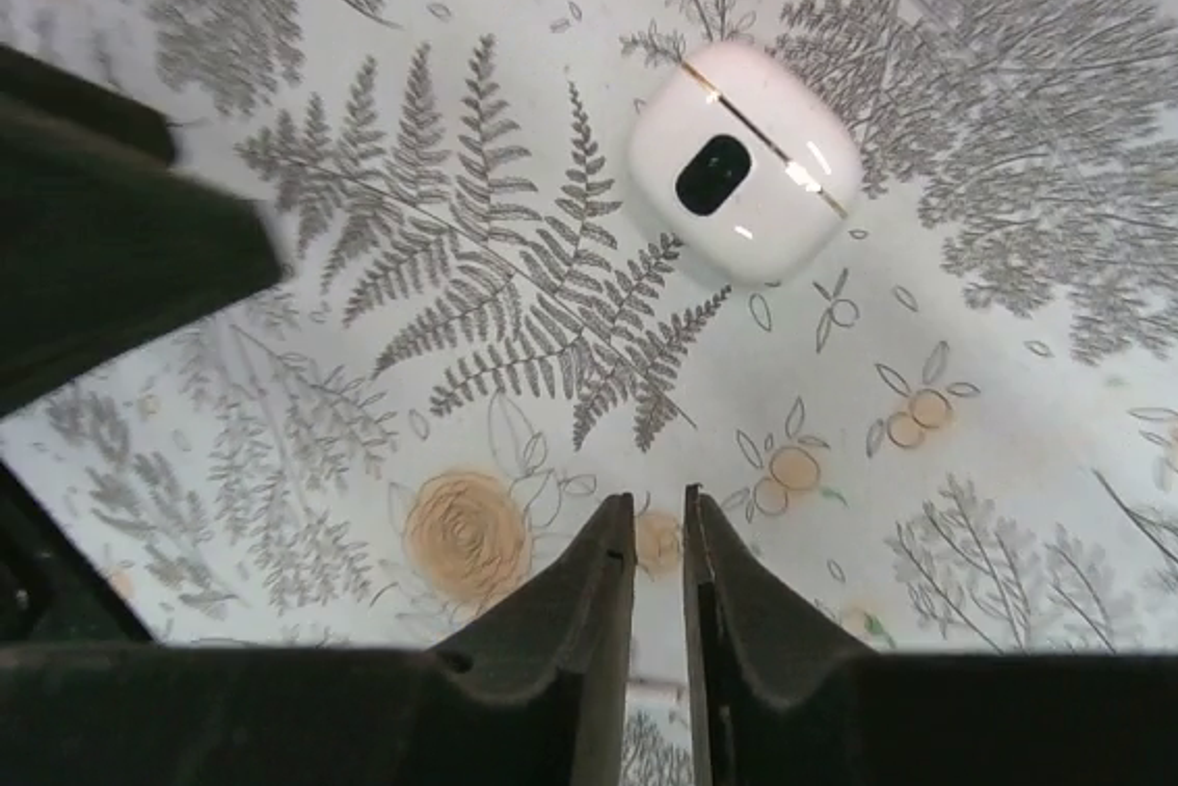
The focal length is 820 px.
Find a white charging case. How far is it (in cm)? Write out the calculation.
Location: (728, 96)
Edges: (661, 89), (827, 237)
Size in the image = sqrt((827 - 661)**2 + (237 - 89)**2) = 222 px
Physical size ~ 5.2 cm
Depth = focal length * physical size / size in the image = 820 * 5.2 / 222 = 19.2 cm
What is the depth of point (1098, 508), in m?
0.192
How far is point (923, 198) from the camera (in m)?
0.196
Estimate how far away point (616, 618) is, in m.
0.103
